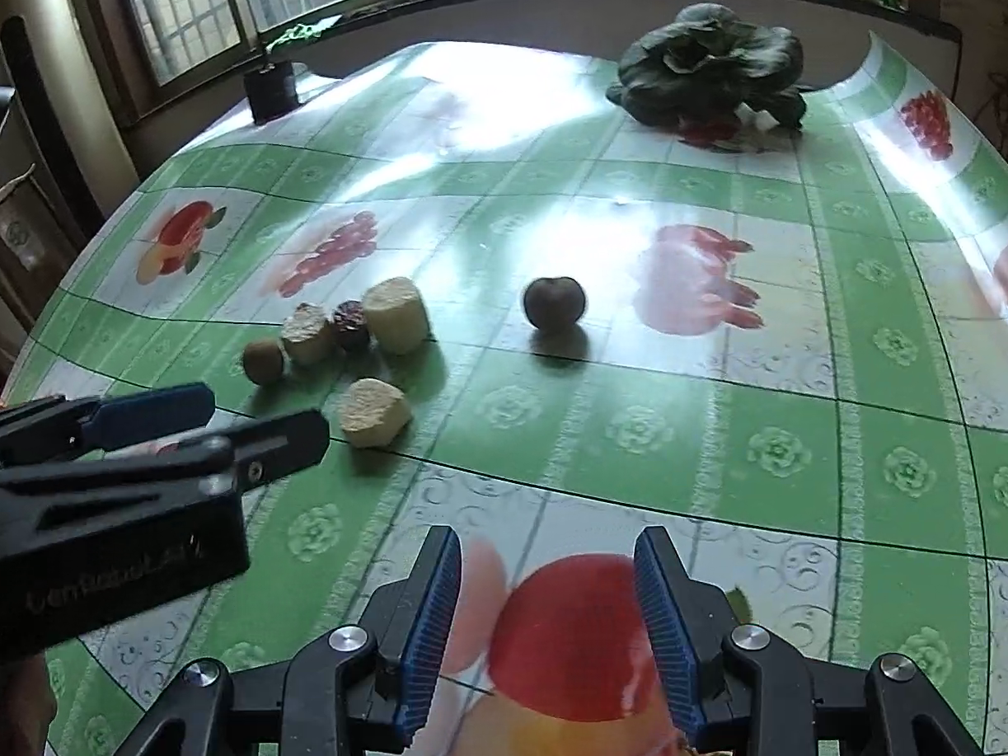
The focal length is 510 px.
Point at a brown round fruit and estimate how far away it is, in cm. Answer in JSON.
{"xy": [555, 302], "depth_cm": 19.8}
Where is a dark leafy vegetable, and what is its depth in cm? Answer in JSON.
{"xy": [706, 63], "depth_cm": 31.5}
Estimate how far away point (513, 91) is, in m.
0.42
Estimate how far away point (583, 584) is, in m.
0.14
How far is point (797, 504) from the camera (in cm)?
14.8
